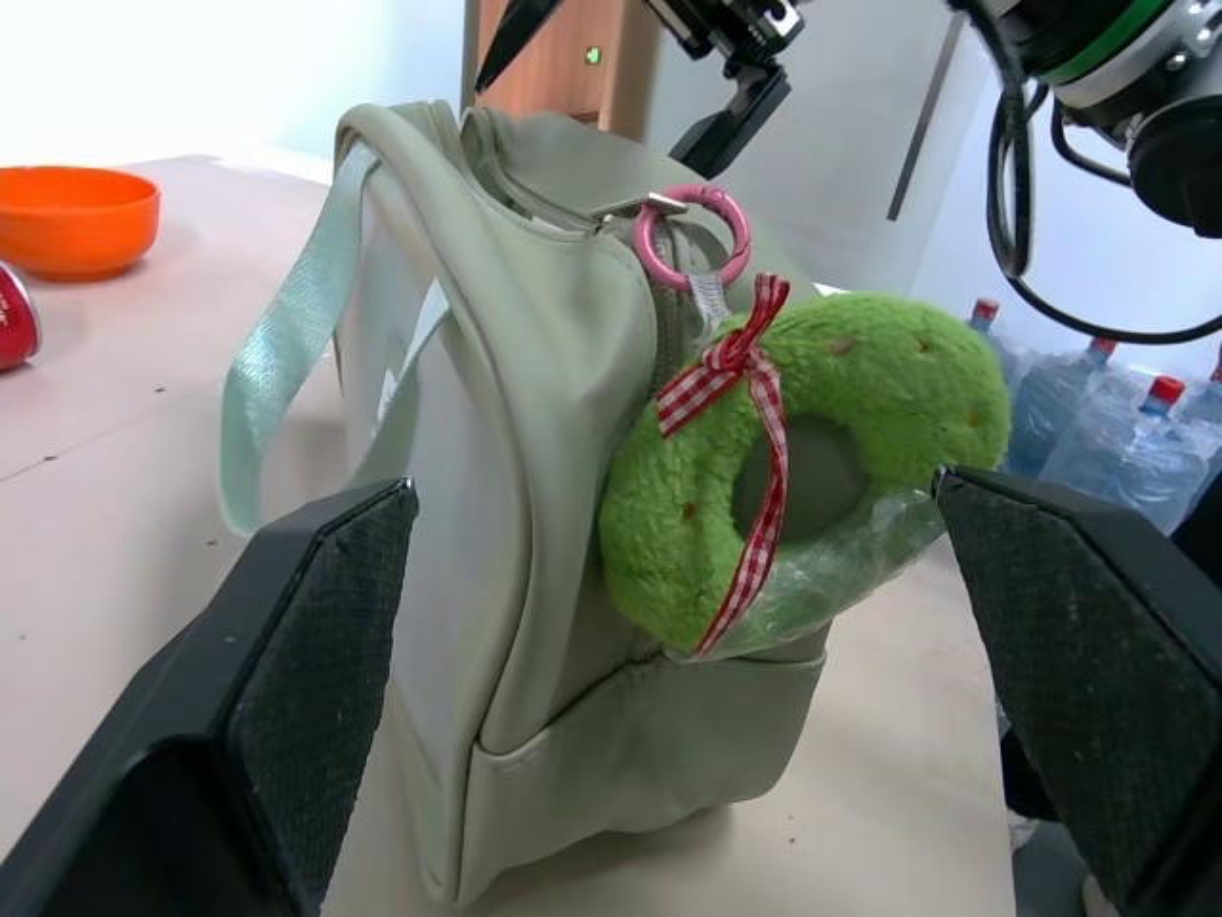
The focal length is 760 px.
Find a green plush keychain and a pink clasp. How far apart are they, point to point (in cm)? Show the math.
Green plush keychain: pixel (888, 386), depth ≈ 12.7 cm
Pink clasp: pixel (707, 195), depth ≈ 16.0 cm
Offset in the image plane ≈ 5.1 cm
Depth offset = 16.0 - 12.7 = 3.3 cm
Total distance = √(offset in the image plane² + depth offset²) = √(5.1² + 3.3²) = 6.1 cm
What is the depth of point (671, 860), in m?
0.207
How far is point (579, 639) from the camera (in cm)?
14.7
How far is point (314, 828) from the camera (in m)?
0.069
